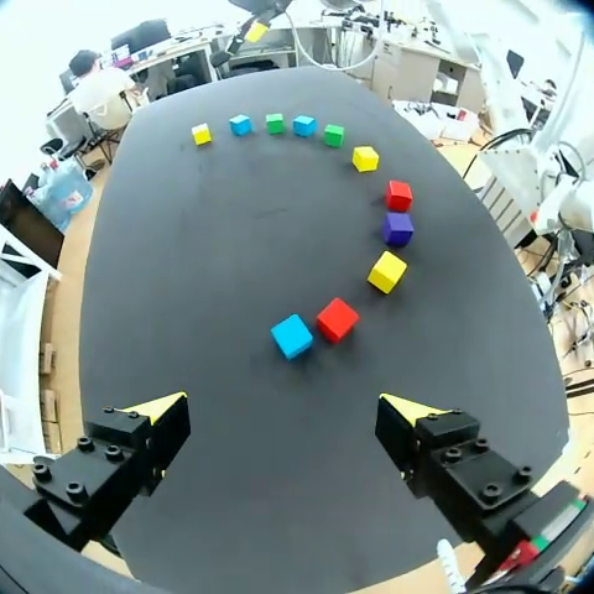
- the blue cube seen at (292, 337) grasp width (cm): 3.2
- the yellow cube seen at (389, 269) depth (from camera) (cm): 26.5
